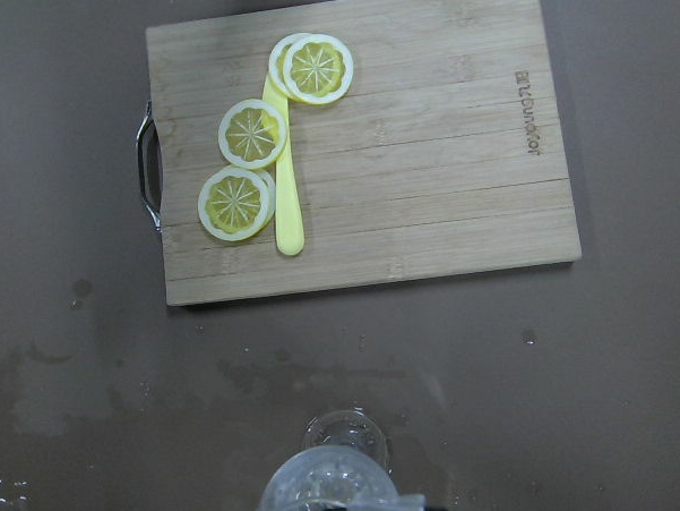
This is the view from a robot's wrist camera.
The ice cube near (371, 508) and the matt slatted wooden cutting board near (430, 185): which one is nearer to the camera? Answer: The ice cube.
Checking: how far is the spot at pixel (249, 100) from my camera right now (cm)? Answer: 42.5 centimetres.
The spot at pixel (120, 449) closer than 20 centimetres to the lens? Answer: No.
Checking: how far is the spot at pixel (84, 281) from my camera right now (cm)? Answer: 44.6 centimetres.
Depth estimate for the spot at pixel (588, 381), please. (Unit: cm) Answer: 40.9 centimetres.
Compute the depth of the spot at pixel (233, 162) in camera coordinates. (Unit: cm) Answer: 42.2 centimetres.
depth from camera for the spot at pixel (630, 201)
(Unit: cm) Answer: 42.0 centimetres.
